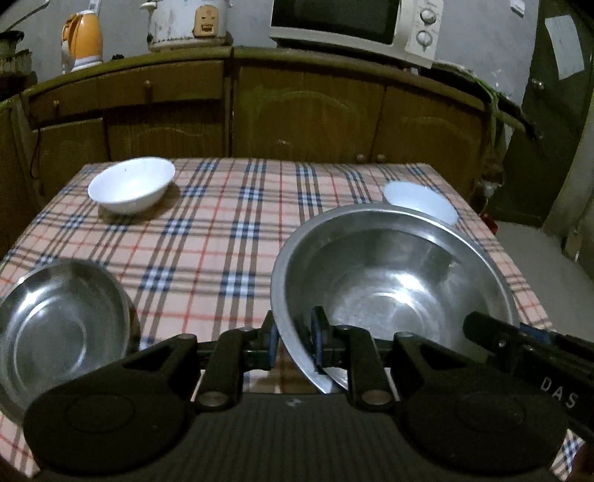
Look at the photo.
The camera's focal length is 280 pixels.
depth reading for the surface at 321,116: 24.9 inches
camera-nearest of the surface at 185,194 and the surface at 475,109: the surface at 185,194
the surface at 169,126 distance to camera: 24.8 inches
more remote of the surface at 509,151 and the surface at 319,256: the surface at 509,151
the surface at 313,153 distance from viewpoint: 27.4 inches
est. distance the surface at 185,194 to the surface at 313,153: 15.1 inches
